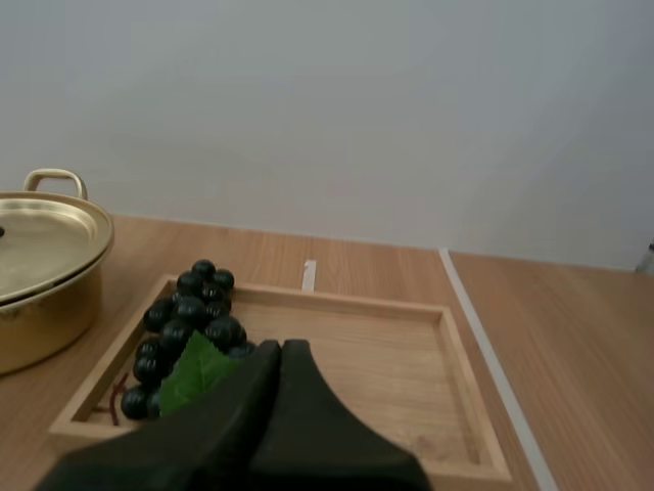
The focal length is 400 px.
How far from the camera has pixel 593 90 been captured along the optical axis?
411 mm

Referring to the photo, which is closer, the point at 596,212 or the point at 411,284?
the point at 411,284

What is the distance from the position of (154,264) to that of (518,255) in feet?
1.441

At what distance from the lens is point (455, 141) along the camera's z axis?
441 millimetres

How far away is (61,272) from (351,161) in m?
0.305

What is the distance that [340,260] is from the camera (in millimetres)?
462

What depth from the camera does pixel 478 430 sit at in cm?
25.7

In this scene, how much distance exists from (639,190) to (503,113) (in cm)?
20.0

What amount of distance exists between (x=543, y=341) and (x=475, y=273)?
0.380ft

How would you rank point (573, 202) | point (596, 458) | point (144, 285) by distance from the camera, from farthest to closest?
point (573, 202) → point (144, 285) → point (596, 458)

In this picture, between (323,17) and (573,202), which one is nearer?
(323,17)

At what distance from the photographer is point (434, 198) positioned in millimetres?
477

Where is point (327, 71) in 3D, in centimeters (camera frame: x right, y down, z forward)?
(-0.2, -18.5, 40.8)

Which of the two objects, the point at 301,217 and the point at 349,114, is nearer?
the point at 349,114

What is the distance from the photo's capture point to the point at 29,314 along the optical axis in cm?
25.4

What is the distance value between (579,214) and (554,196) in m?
0.044

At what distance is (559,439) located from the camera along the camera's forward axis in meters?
0.279

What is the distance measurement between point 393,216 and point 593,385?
265 millimetres

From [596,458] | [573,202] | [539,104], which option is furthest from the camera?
[573,202]

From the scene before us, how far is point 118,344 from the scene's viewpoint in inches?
11.01

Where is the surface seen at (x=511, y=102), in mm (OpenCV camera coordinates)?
(194, -156, 418)

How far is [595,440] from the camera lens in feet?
0.925

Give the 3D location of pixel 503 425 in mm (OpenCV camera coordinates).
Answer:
(126, 127, 285)
